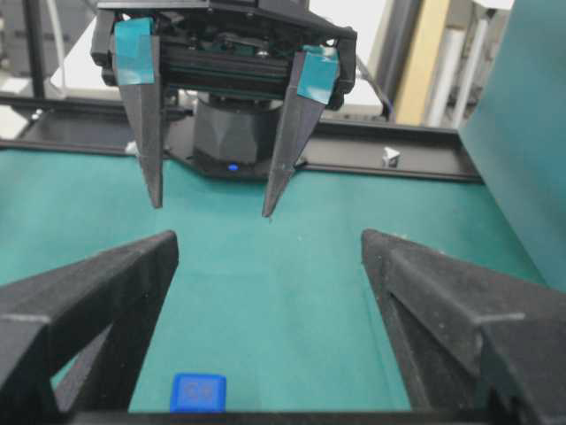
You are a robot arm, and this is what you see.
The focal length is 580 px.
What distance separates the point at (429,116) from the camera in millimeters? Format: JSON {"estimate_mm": 2010}
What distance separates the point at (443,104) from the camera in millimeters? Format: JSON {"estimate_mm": 1984}
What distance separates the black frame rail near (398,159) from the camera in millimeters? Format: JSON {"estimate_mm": 833}
